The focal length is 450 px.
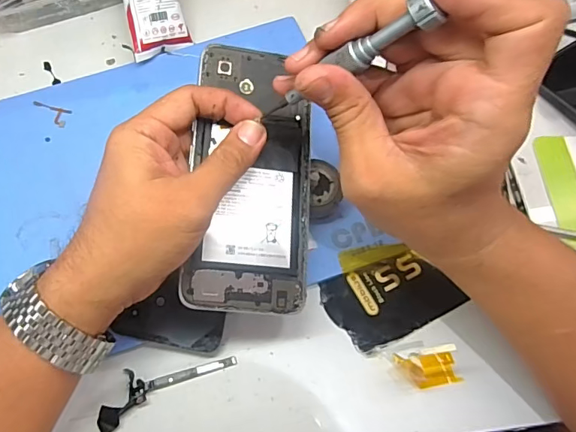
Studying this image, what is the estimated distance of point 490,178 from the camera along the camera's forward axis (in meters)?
0.210

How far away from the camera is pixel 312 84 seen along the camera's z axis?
208 millimetres

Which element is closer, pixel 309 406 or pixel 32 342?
pixel 32 342

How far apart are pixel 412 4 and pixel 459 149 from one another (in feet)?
0.208

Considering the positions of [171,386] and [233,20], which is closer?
[171,386]

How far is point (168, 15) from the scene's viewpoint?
350 millimetres

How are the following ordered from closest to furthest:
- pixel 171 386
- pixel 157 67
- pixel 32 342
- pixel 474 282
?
pixel 32 342
pixel 474 282
pixel 171 386
pixel 157 67

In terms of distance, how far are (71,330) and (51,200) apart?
13.1cm

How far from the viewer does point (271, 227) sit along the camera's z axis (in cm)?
28.2

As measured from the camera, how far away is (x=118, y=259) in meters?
0.220

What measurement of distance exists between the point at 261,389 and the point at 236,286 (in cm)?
7.4

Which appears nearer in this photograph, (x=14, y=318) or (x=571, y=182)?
(x=14, y=318)

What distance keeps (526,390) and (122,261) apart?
0.257m

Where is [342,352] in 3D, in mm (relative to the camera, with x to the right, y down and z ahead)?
(32, 85, 315)

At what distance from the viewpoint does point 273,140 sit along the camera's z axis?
0.945ft

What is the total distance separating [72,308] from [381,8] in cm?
20.7

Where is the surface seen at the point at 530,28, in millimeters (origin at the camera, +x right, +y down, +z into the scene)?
(91, -73, 185)

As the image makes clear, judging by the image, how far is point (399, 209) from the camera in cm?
22.4

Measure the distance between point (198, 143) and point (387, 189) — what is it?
0.117 metres

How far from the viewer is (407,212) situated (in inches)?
8.88

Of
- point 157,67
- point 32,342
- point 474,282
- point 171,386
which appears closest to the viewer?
point 32,342

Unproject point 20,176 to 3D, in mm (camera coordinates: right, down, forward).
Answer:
(-204, -30, 314)

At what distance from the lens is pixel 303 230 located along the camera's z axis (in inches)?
11.38
